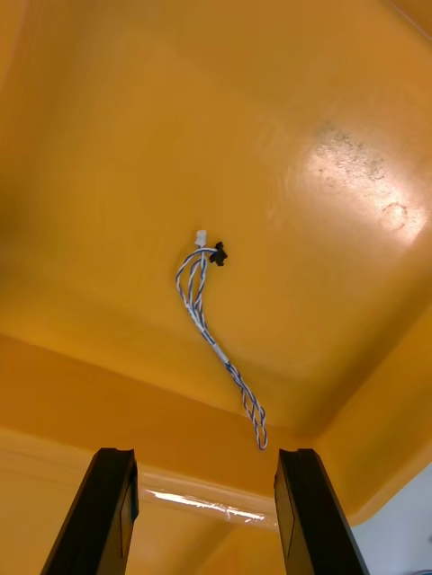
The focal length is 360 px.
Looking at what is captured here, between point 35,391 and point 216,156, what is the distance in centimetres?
17.1

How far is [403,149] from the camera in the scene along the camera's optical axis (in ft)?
0.681

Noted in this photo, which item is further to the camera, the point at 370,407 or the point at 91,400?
the point at 370,407

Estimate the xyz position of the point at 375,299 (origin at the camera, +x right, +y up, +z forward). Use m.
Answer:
(0.118, -0.009, 0.250)

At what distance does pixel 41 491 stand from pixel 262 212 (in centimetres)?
28.8

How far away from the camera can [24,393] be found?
0.203 metres

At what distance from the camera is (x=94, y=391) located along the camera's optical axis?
0.756 feet

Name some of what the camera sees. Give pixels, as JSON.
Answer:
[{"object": "cable", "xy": [211, 341]}]

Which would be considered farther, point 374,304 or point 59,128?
point 374,304

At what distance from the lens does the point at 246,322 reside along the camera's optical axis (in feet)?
0.806

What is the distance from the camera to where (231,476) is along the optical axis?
9.10 inches

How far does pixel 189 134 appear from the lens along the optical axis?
19.0cm

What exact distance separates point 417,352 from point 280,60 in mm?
211

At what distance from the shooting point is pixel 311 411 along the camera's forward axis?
11.44 inches

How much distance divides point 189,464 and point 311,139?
208 millimetres

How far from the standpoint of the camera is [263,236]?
22.0 centimetres

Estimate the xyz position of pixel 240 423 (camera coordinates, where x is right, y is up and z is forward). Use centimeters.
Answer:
(2.5, -10.6, 27.6)

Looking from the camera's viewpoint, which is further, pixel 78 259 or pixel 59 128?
pixel 78 259
